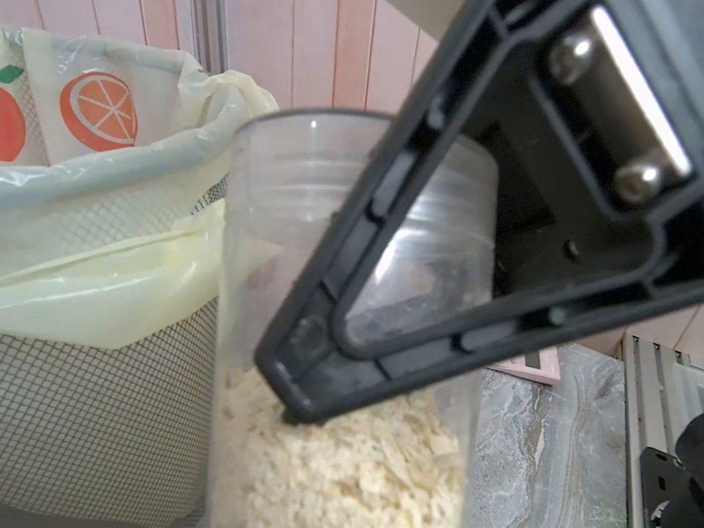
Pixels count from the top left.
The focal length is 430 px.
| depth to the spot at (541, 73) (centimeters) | 6.9 |
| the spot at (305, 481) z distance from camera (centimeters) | 7.5 |
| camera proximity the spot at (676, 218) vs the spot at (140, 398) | spot at (676, 218) |
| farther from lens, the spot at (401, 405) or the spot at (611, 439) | spot at (611, 439) |
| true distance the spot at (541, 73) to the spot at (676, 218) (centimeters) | 3.1 |
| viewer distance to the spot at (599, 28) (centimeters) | 6.2 |
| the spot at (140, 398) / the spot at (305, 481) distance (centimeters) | 18.4 |
